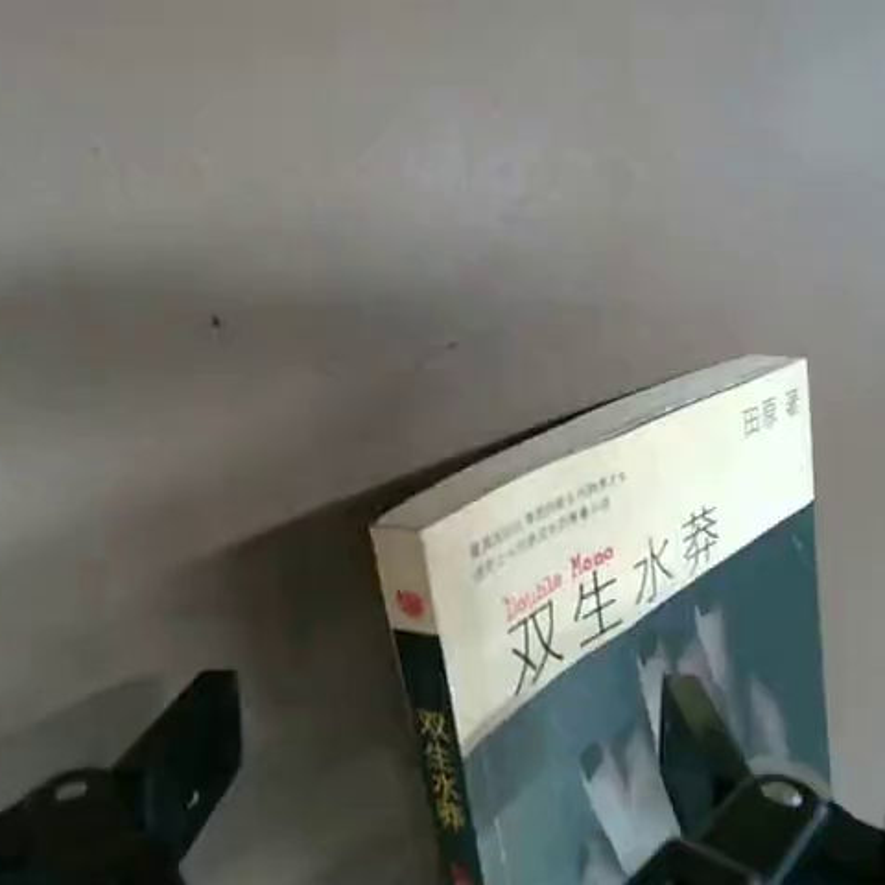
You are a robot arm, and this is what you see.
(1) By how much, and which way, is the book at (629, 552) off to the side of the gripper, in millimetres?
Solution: Estimate: 43 mm to the right.
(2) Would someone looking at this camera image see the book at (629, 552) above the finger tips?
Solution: Yes.
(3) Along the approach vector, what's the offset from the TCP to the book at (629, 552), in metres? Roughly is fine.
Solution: Something like 0.03 m.
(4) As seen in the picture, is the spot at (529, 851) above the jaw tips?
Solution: No.
